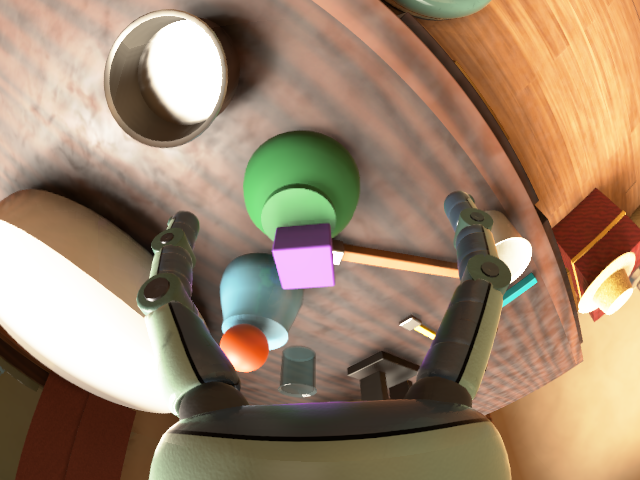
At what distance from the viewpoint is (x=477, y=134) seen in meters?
0.24

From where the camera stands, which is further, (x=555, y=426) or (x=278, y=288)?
(x=555, y=426)

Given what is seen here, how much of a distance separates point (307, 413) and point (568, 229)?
1823mm

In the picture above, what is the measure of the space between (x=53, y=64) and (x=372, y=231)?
41.8 centimetres

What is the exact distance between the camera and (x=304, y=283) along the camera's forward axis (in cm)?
22.5

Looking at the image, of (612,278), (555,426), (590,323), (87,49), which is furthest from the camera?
(590,323)

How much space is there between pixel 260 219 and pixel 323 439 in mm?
220

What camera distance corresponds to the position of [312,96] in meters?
0.22

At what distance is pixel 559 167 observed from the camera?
103.5 cm

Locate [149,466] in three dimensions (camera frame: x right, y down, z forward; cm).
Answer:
(-81.5, 108.2, 86.3)

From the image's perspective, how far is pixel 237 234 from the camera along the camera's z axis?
1.024 feet

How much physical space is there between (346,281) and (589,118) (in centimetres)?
153.8

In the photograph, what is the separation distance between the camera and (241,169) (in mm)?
262

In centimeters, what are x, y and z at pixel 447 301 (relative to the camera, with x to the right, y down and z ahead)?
(19.5, 9.4, 39.5)

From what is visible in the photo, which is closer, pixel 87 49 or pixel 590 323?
pixel 87 49

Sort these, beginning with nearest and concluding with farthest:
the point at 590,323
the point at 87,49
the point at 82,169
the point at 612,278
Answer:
the point at 87,49
the point at 82,169
the point at 612,278
the point at 590,323

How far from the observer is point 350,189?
23.4 cm

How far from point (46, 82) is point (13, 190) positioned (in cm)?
21.7

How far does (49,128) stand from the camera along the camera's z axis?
0.681 ft

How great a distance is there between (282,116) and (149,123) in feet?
0.40

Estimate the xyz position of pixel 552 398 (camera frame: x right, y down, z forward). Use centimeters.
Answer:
(194.4, 132.5, 152.3)

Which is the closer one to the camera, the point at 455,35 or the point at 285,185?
the point at 285,185

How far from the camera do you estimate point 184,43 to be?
179 mm
